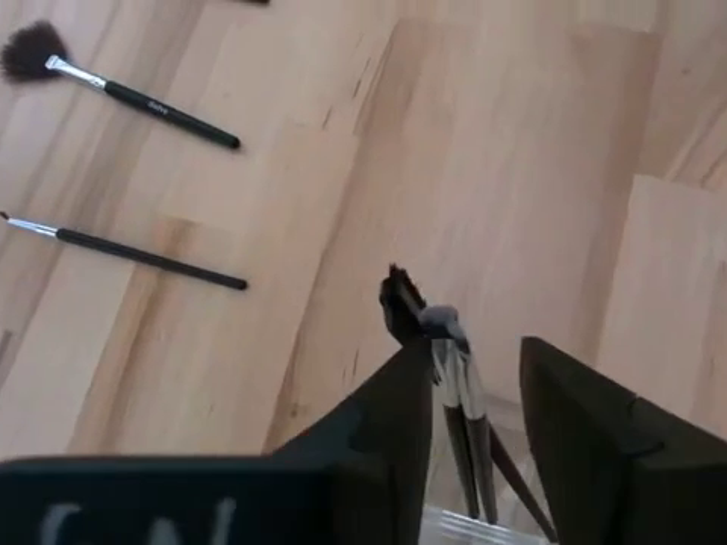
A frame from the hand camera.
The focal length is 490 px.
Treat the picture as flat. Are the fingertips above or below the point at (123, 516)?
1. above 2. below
1
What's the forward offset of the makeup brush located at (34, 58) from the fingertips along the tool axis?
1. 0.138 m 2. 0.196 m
2
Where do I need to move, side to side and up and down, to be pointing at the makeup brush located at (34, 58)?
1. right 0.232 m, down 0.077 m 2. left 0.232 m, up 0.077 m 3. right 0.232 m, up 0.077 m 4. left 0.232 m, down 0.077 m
2
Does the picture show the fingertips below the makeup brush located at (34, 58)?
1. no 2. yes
2
